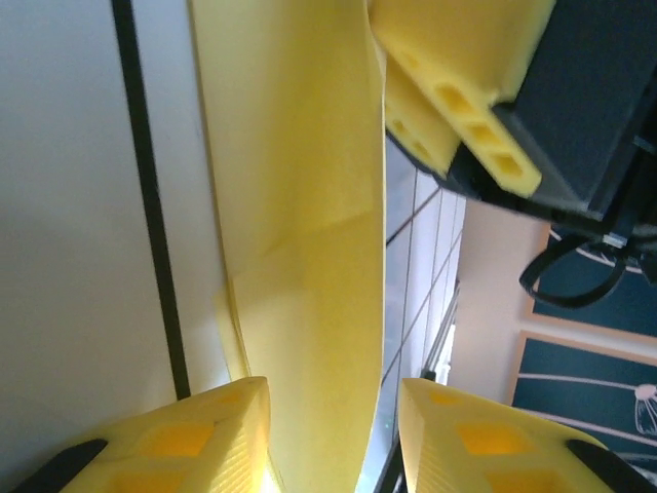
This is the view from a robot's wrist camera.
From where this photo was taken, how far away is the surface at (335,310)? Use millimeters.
Close to 104 mm.

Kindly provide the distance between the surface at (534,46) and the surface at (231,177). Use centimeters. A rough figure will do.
Just about 7 cm.

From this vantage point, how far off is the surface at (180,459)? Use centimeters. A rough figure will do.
Close to 6 cm.

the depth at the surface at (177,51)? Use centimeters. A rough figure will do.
7 cm from the camera.

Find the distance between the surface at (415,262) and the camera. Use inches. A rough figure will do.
Close to 12 in.

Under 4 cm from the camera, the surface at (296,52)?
No.

